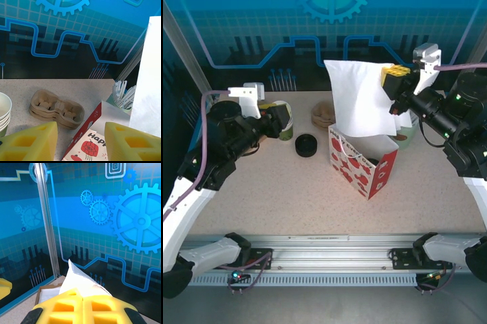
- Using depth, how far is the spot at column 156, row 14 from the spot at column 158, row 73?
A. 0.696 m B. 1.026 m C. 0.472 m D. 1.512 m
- A. 0.696 m
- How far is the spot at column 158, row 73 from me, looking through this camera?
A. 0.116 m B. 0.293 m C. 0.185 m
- C. 0.185 m
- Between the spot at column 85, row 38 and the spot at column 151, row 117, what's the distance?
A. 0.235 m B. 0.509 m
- B. 0.509 m
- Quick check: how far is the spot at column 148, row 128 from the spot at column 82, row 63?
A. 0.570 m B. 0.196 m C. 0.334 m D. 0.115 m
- A. 0.570 m
